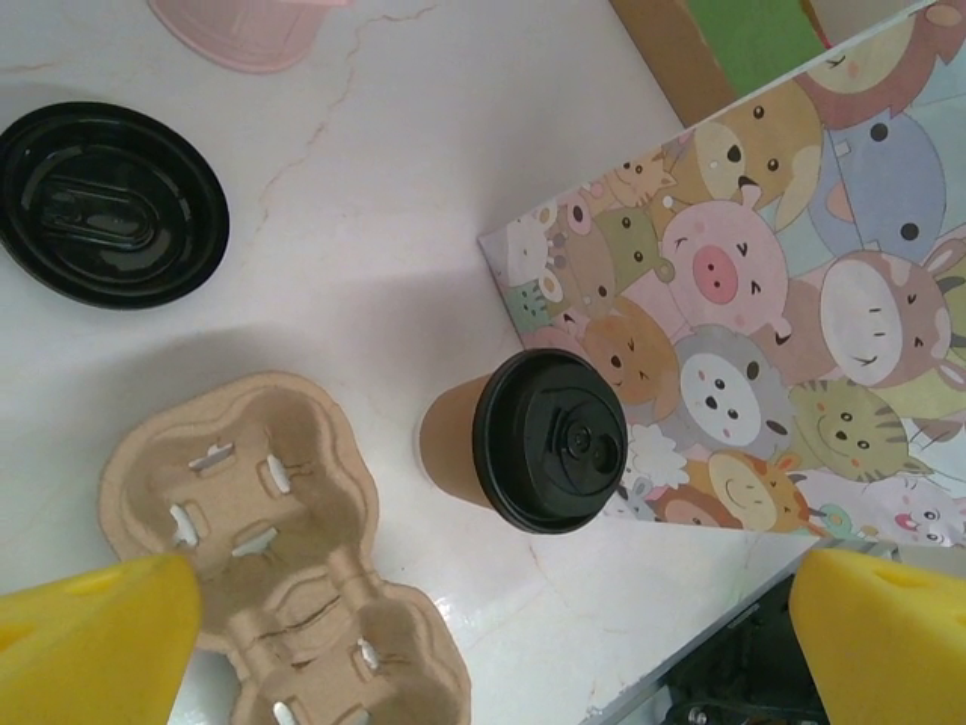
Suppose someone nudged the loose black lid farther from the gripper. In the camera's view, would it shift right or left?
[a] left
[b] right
[a] left
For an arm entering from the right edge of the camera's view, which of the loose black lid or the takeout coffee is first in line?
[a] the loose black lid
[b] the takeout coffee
[b] the takeout coffee
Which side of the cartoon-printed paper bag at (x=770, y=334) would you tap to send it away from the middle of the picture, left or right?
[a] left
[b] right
[a] left
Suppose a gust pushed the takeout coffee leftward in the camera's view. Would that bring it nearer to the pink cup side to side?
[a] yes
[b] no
[a] yes
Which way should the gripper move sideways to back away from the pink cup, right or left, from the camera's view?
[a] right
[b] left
[a] right
